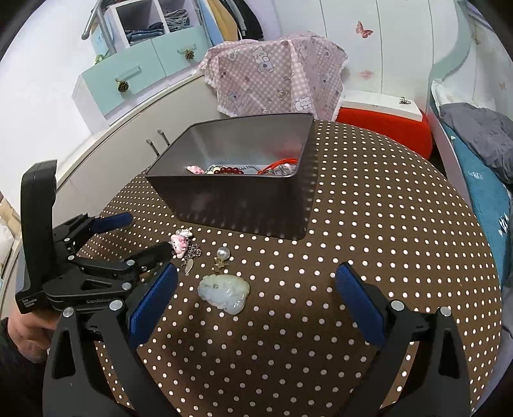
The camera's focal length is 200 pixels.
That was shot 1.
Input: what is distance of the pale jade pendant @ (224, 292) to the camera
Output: About 13.6 cm
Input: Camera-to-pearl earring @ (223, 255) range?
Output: About 16.0 cm
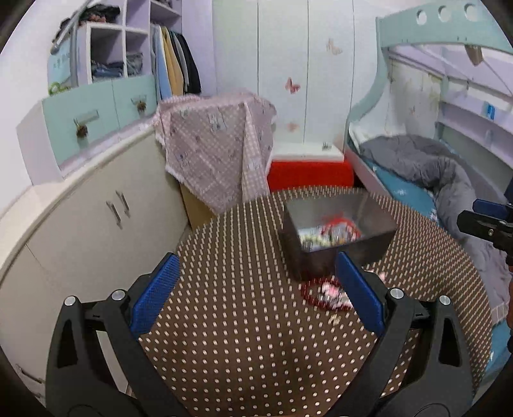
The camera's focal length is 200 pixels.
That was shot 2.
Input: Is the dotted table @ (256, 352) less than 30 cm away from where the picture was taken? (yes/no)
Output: Yes
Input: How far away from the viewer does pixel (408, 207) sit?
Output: About 34.7 cm
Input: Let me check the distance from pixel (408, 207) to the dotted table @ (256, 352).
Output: About 41.0 cm
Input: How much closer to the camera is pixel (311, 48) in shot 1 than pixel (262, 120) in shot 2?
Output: 51.6 cm
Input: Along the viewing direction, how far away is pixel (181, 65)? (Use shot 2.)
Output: About 102.1 cm
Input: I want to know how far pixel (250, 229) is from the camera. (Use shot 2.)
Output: About 32.3 cm
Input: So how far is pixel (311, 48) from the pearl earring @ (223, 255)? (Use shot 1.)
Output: About 105.6 cm
